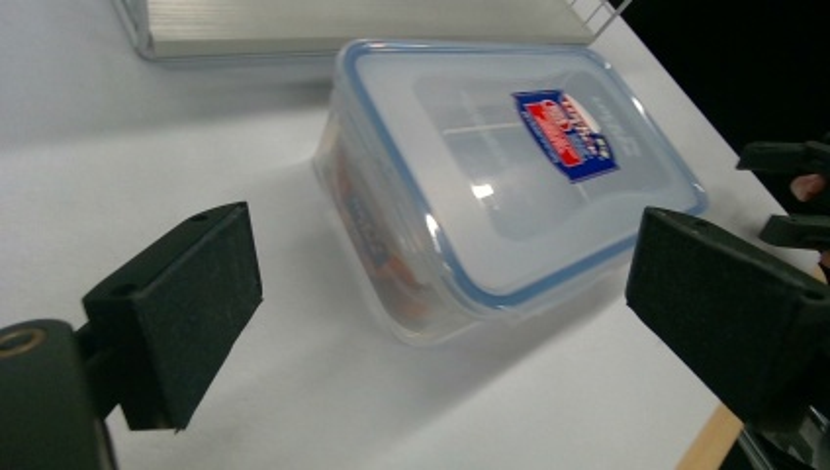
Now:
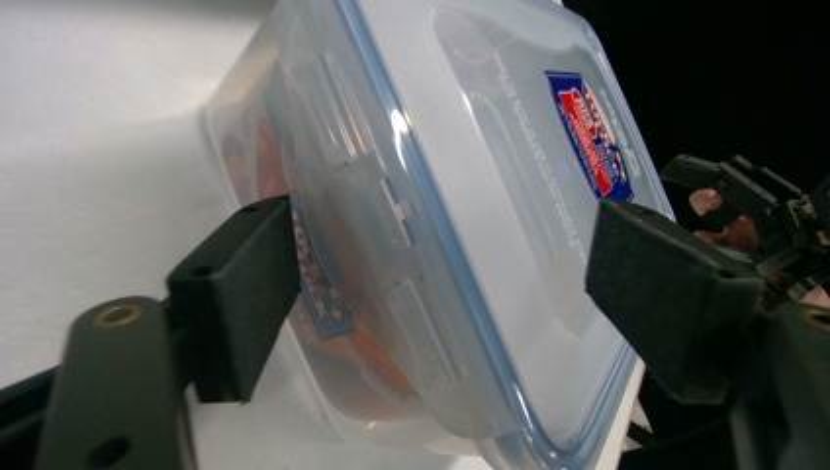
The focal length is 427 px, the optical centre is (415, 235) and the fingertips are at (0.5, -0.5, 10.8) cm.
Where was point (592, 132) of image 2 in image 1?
[564, 126]
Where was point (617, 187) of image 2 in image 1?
[592, 161]
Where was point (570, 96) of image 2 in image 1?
[540, 106]
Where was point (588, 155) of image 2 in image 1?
[552, 141]
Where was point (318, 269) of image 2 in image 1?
[367, 226]
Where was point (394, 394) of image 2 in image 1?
[413, 291]
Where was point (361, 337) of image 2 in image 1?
[392, 259]
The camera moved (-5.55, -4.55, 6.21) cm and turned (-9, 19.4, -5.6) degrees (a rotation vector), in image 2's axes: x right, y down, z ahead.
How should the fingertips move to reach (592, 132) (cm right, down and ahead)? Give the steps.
Same point in image 1: (564, 126)
Lens distortion: small
Without the rotation = (564, 126) rotated by (9, -19.4, 5.6) degrees = (430, 68)
Disparity in x = 430 - 592 = -162 px
Pixels from centre = 430 - 415 = 15 px
Depth = (focal length * move right - pixels from centre * move ahead) / disparity = (427 * (-5.55) - 15 * 6.21) / (-162) = (-2369.85 - 93.15) / (-162) = -2463 / (-162) = 15.2 cm
Right of the camera = (x - centre x) * depth / focal length = (592 - 415) * 15.2 / 427 = 6.3 cm
Down from the camera = (y - centre y) * depth / focal length = (132 - 235) * 15.2 / 427 = -3.7 cm
Offset = (right, down, depth) - fingertips = (6.3, -3.7, 15.2) - (0.5, -0.5, 10.8) = (5.8, -3.2, 4.4) cm
If I closed now, would that point be between the fingertips? no
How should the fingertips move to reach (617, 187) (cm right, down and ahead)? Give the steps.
Same point in image 1: (592, 161)
Lens distortion: small
Without the rotation = (592, 161) rotated by (9, -19.4, 5.6) degrees = (451, 108)
Disparity in x = 451 - 617 = -166 px
Pixels from centre = 451 - 415 = 36 px
Depth = (focal length * move right - pixels from centre * move ahead) / disparity = (427 * (-5.55) - 36 * 6.21) / (-166) = (-2369.85 - 223.56) / (-166) = -2593.41 / (-166) = 15.6 cm
Right of the camera = (x - centre x) * depth / focal length = (617 - 415) * 15.6 / 427 = 7.4 cm
Down from the camera = (y - centre y) * depth / focal length = (187 - 235) * 15.6 / 427 = -1.8 cm
Offset = (right, down, depth) - fingertips = (7.4, -1.8, 15.6) - (0.5, -0.5, 10.8) = (6.9, -1.3, 4.8) cm
If I closed now, would that point be between the fingertips? no
